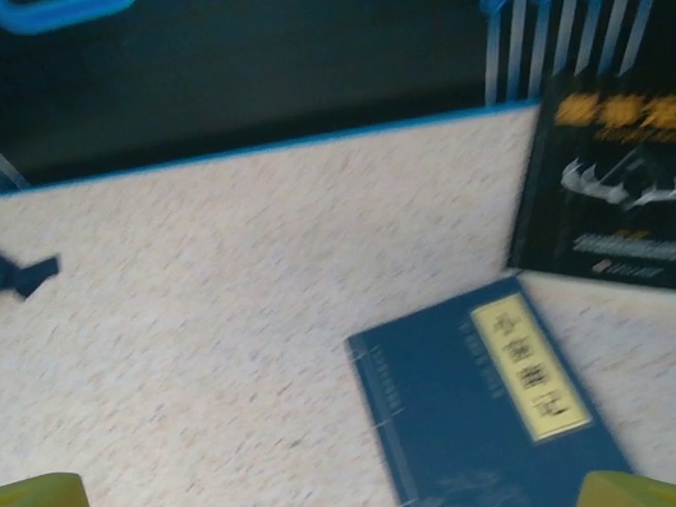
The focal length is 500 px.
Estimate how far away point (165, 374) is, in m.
0.38
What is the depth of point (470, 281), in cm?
35.5
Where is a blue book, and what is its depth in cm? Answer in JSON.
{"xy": [488, 447], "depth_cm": 28.7}
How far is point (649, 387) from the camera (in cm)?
29.1
